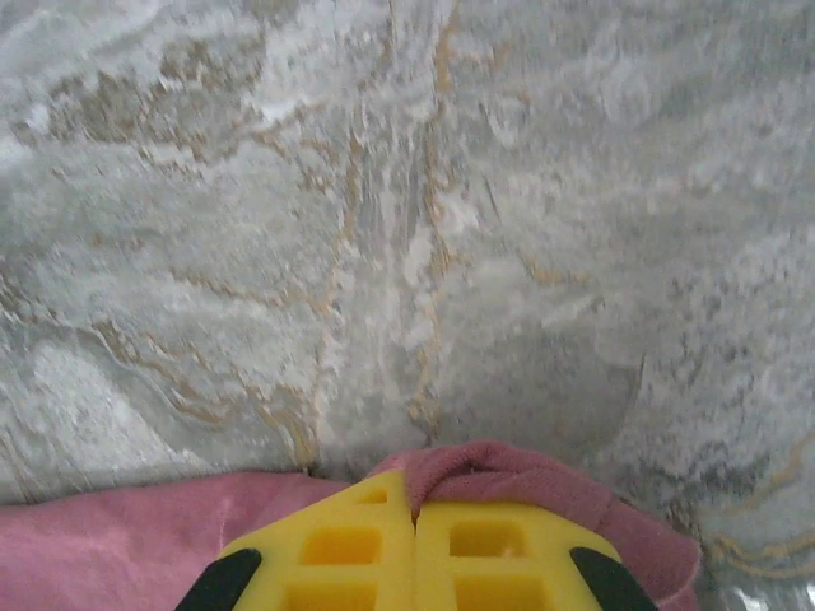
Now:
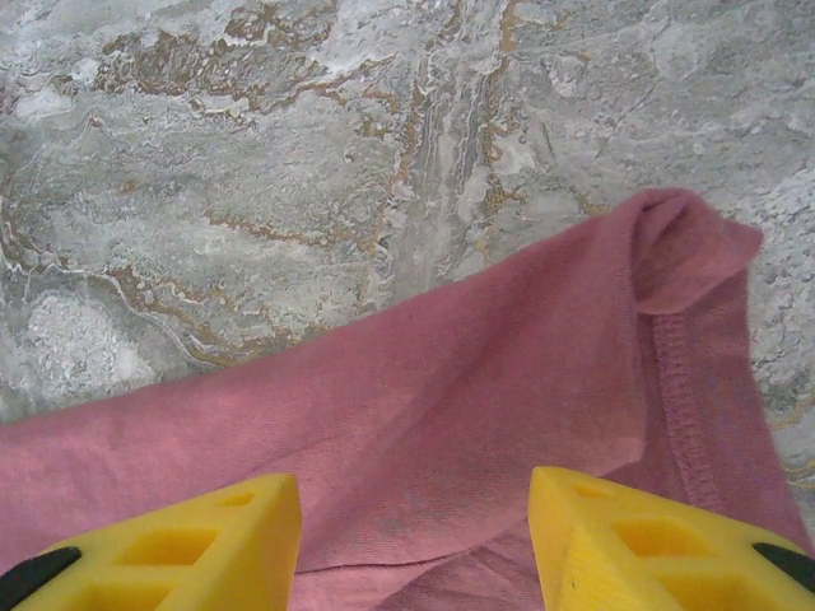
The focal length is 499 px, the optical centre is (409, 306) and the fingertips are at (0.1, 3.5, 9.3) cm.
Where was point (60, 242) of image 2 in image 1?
[47, 294]
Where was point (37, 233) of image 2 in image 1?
[26, 285]
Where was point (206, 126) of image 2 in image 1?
[157, 178]
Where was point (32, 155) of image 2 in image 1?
[7, 206]
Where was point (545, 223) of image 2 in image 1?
[492, 290]
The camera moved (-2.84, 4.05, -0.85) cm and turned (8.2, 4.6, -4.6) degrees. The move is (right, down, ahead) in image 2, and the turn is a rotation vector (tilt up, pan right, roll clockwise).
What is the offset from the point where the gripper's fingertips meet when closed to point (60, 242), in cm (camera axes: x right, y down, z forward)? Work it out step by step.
Same point in image 1: (47, 294)
Lens distortion: small
With the camera's turn undone = (47, 294) rotated by (-8.2, -4.6, 4.6) degrees = (-20, 334)
Disparity in y = 334 - 242 = 92 px
Pixels from centre = 334 - 306 = 28 px
Depth = (focal length · move down - pixels from centre · move ahead) / disparity = (499 · 4.05 - 28 · (-0.85)) / 92 = (2020.95 - (-23.8)) / 92 = 2044.75 / 92 = 22.2 cm
Right of the camera ≈ -15.7 cm
Down from the camera ≈ -2.9 cm
From the fingertips = (right, down, depth) - fingertips = (-15.7, -2.9, 22.2) - (0.1, 3.5, 9.3) = (-15.8, -6.4, 12.9) cm
Between the fingers? no
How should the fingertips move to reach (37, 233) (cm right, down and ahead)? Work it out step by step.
Same point in image 1: (26, 285)
Lens distortion: small
With the camera's turn undone = (26, 285) rotated by (-8.2, -4.6, 4.6) degrees = (-42, 323)
Disparity in y = 323 - 233 = 90 px
Pixels from centre = 323 - 306 = 17 px
Depth = (focal length · move down - pixels from centre · move ahead) / disparity = (499 · 4.05 - 17 · (-0.85)) / 90 = (2020.95 - (-14.45)) / 90 = 2035.4 / 90 = 22.6 cm
Right of the camera ≈ -17.1 cm
Down from the camera ≈ -3.3 cm
From the fingertips = (right, down, depth) - fingertips = (-17.1, -3.3, 22.6) - (0.1, 3.5, 9.3) = (-17.2, -6.8, 13.3) cm
Between the fingers? no
